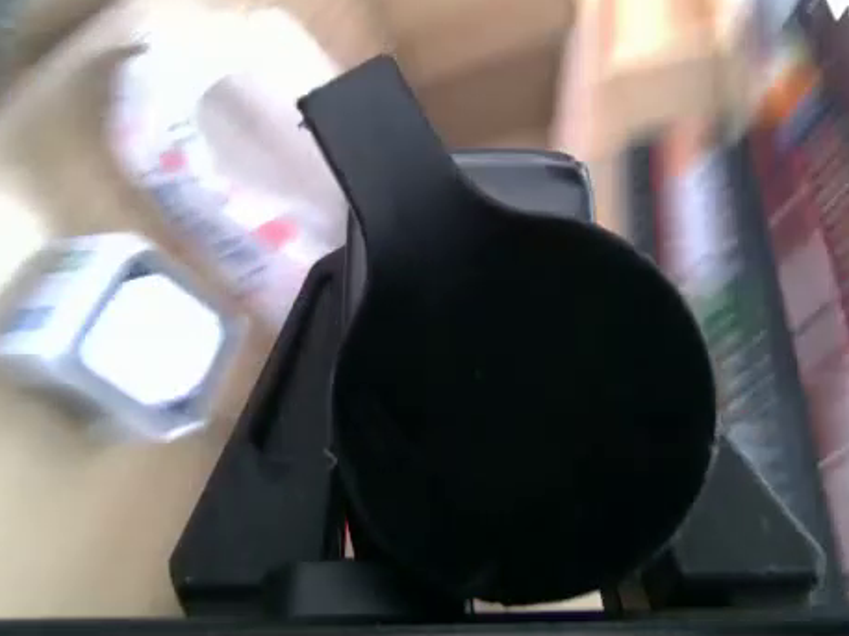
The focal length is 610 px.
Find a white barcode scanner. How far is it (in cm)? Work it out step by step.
Position in the image: (119, 338)
Edges: (38, 282), (213, 390)
Span in the image = sqrt((213 - 38)^2 + (390 - 282)^2) = 206 px
Real span: about 12.2 cm
Depth = focal length * real span / span in the image = 610 * 12.2 / 206 = 36.1 cm
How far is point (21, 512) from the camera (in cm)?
35.4
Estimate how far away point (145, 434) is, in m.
0.371
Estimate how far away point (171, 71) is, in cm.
40.3
